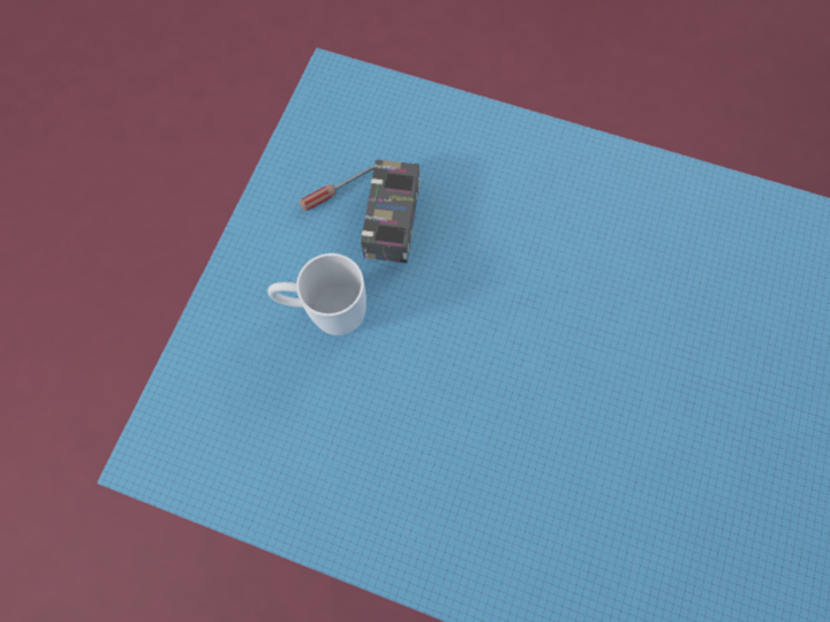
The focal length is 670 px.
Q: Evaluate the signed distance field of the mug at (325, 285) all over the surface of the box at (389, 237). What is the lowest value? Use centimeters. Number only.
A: 3.9
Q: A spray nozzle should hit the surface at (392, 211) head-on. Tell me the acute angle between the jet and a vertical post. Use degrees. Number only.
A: 0
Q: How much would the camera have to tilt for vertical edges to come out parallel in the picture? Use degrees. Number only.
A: 71
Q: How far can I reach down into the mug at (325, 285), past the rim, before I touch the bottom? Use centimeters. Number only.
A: 8.3
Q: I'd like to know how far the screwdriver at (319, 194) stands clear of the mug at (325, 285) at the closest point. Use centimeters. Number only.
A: 10.8
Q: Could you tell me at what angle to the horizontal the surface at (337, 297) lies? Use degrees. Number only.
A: 0
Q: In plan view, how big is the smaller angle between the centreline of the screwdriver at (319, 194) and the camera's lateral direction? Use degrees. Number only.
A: 32
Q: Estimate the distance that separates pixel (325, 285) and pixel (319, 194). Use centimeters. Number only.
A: 12.6
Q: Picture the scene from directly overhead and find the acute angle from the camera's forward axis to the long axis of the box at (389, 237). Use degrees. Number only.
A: 10
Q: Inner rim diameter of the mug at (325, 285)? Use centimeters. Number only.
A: 7.0
